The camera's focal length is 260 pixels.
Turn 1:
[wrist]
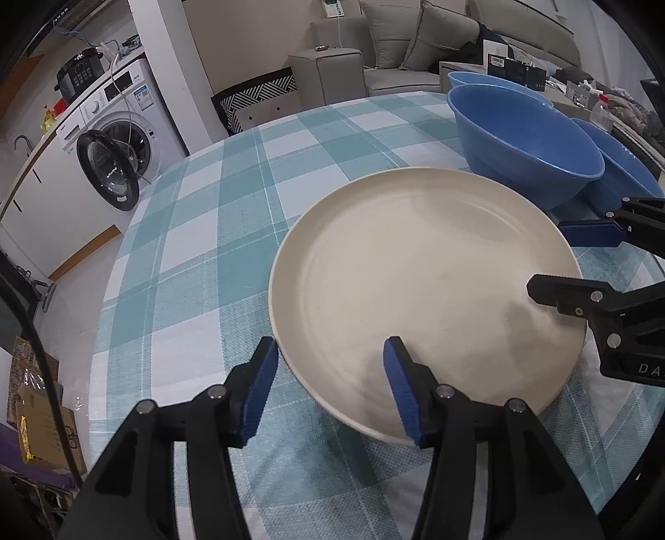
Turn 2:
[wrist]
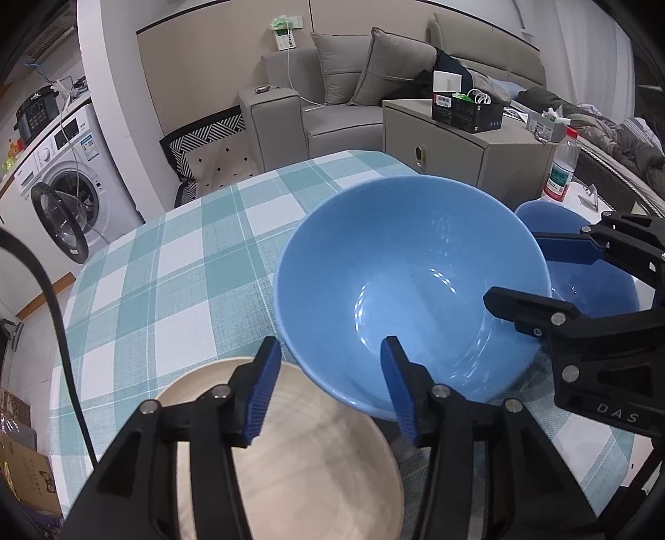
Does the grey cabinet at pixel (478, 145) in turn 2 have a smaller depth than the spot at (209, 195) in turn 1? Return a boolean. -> False
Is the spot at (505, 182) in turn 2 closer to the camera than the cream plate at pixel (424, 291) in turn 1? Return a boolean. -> False
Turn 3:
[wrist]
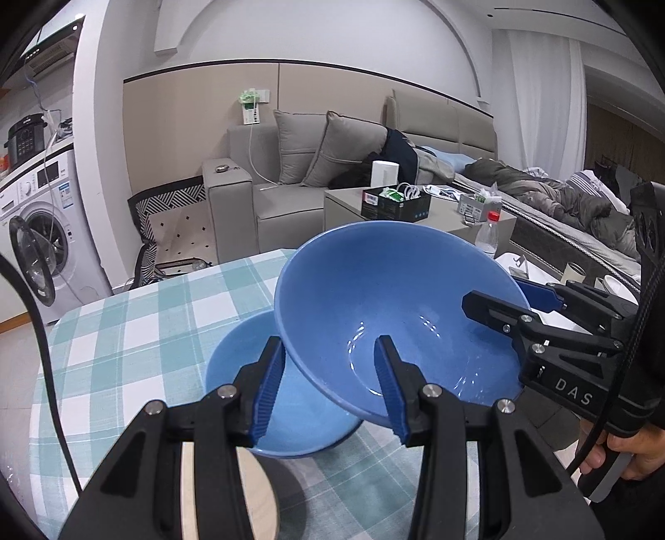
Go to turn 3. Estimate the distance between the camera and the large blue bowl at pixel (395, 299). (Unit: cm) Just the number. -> 21.4
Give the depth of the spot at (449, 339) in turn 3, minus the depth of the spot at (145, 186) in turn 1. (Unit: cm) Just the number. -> -82.0
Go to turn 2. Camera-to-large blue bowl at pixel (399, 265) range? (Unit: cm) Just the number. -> 21.0
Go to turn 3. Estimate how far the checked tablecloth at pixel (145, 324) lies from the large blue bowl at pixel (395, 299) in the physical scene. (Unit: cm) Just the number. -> 43.5
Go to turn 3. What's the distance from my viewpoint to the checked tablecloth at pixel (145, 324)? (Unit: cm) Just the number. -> 37.5
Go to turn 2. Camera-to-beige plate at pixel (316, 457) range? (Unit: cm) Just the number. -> 14.0
